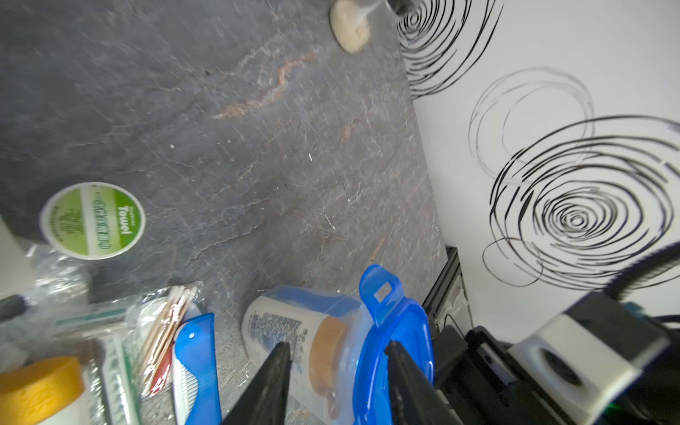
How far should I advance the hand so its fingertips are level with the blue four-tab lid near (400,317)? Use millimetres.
Around 32 mm to go.
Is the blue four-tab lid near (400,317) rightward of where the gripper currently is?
Yes.
